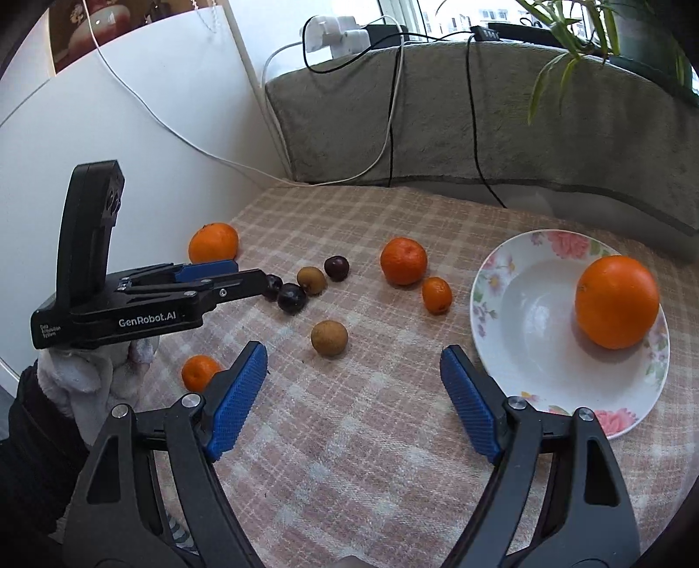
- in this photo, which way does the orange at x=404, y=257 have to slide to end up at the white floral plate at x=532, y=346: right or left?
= right
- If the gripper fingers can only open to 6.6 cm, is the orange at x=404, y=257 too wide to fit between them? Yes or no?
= No.
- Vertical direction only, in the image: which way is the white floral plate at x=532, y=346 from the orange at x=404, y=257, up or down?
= down
